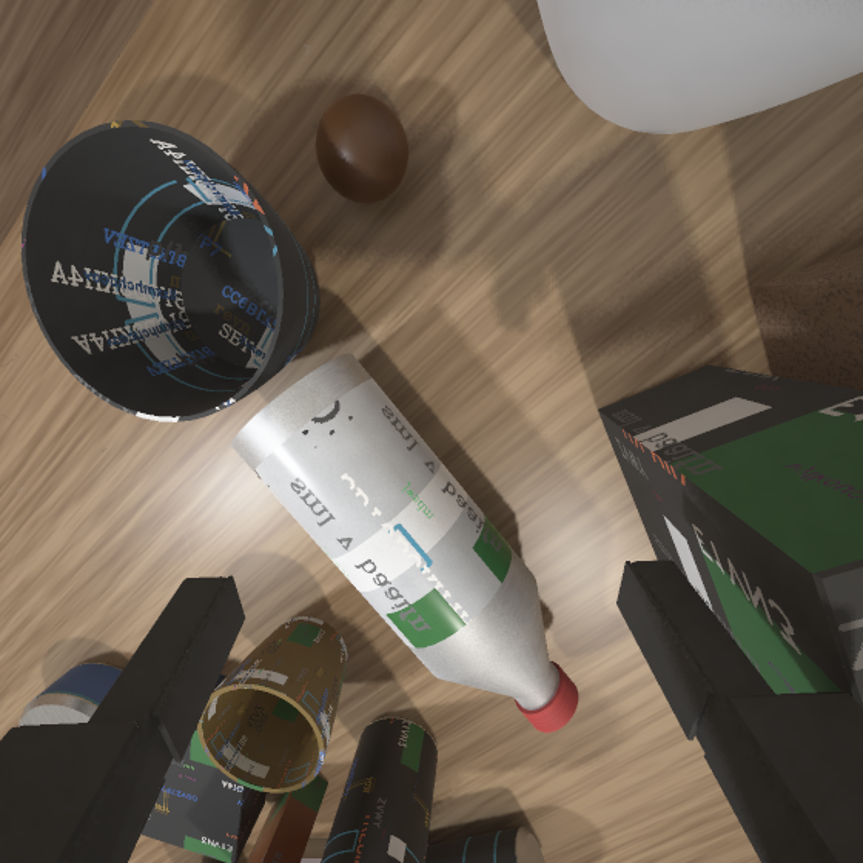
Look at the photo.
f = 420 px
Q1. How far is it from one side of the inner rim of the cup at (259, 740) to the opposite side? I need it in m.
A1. roughly 0.063 m

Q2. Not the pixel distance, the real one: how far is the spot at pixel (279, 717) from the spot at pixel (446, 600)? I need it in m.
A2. roughly 0.164 m

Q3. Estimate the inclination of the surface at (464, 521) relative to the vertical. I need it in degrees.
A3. roughly 24°

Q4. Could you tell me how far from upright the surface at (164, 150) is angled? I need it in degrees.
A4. roughly 9°

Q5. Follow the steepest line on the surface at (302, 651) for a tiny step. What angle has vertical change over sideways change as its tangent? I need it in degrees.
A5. roughly 81°

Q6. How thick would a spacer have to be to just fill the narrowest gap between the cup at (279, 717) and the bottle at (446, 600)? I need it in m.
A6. roughly 0.057 m

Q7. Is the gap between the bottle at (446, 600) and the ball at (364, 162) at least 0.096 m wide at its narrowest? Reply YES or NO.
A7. NO

